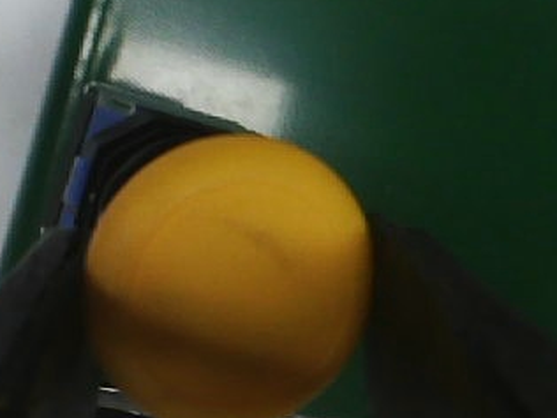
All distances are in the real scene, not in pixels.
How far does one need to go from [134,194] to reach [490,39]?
0.488 feet

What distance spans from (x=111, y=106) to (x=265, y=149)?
0.10m

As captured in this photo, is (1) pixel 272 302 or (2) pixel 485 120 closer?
(1) pixel 272 302

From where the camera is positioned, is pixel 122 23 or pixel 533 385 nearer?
pixel 533 385

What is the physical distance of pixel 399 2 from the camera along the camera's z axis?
0.23 m

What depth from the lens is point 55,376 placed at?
99mm

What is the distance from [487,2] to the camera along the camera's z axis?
9.20 inches

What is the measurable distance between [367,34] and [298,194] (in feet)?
0.39

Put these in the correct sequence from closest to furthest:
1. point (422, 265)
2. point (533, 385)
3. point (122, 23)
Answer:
point (533, 385) → point (422, 265) → point (122, 23)

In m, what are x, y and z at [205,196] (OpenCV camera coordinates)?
(-0.010, -0.002, 0.114)

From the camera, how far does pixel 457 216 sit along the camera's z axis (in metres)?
0.24

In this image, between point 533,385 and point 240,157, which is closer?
point 533,385

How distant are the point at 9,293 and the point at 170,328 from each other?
0.074 feet

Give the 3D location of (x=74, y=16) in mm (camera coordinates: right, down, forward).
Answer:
(-51, -48, 212)

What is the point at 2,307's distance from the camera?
9.6 cm

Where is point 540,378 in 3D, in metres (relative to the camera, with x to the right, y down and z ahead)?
(0.024, 0.015, 0.084)

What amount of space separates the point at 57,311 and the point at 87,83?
12.0cm

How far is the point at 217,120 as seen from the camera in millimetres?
220

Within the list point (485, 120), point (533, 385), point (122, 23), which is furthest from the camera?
point (485, 120)

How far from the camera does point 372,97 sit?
230 mm

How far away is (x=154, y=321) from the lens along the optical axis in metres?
0.11

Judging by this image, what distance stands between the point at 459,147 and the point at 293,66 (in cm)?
5.2

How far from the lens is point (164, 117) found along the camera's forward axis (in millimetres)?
215
